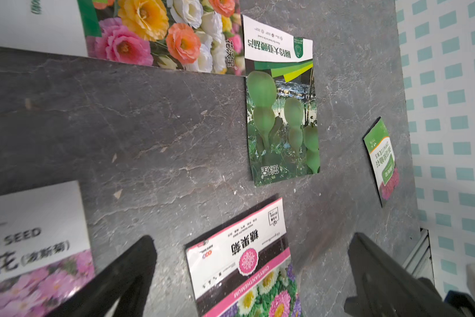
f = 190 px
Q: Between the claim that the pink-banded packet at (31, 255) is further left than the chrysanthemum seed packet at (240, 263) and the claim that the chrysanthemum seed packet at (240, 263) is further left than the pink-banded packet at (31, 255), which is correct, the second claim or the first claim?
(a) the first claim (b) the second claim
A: (a)
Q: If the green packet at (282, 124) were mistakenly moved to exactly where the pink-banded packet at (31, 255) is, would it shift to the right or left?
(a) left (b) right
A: (a)
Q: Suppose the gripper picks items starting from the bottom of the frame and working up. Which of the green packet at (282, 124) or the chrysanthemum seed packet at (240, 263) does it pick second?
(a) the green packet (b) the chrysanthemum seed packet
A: (a)
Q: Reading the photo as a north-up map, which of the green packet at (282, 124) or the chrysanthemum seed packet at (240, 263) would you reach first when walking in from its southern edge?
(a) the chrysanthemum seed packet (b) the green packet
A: (a)
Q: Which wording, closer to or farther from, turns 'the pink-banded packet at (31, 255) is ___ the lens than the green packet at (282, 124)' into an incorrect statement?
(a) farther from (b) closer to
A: (a)
